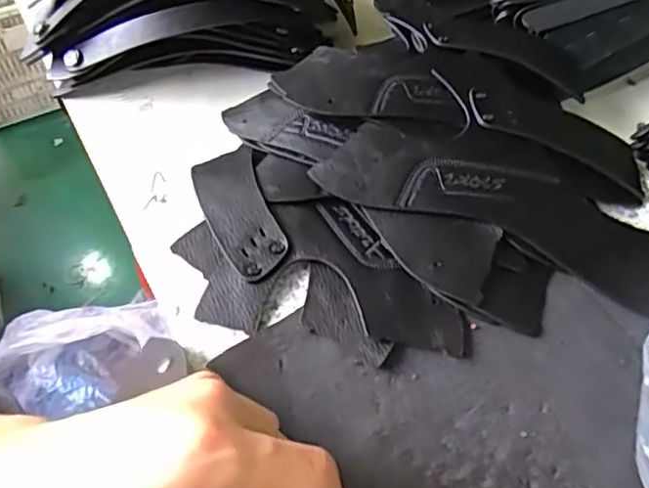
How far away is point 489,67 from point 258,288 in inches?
8.01

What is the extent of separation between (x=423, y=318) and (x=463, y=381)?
3.6cm

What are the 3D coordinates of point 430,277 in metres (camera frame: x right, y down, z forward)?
(0.056, 0.017, 0.333)

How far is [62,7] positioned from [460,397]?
386 millimetres

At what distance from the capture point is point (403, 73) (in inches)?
15.25

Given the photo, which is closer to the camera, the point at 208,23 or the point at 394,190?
the point at 394,190

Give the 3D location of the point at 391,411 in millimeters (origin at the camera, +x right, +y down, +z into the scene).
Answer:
(32, 78, 305)

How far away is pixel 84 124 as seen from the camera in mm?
477

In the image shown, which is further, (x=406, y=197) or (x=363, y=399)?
(x=406, y=197)

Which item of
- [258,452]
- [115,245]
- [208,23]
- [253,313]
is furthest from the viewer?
[115,245]

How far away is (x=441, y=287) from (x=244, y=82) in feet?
0.83

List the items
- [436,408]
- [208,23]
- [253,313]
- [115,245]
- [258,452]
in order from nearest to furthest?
[258,452]
[436,408]
[253,313]
[208,23]
[115,245]

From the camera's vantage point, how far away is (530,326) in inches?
12.74

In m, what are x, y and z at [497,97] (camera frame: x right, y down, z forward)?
(0.109, -0.092, 0.380)

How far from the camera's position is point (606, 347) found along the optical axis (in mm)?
319

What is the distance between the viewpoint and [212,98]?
48.6 cm

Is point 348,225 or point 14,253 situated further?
point 14,253

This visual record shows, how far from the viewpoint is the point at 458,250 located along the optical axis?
339 millimetres

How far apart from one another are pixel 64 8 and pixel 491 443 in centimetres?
40.8

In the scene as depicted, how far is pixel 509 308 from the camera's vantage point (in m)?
0.33

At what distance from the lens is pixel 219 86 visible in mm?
494

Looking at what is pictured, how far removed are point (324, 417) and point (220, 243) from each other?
11.6 centimetres

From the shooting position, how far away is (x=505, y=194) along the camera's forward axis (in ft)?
1.16
